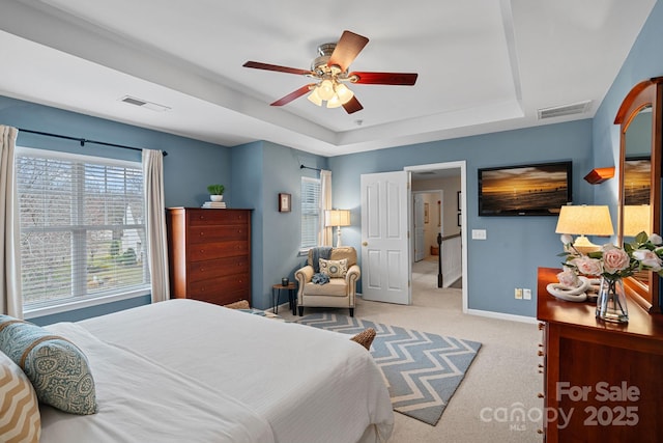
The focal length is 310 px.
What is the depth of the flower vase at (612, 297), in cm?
130.9
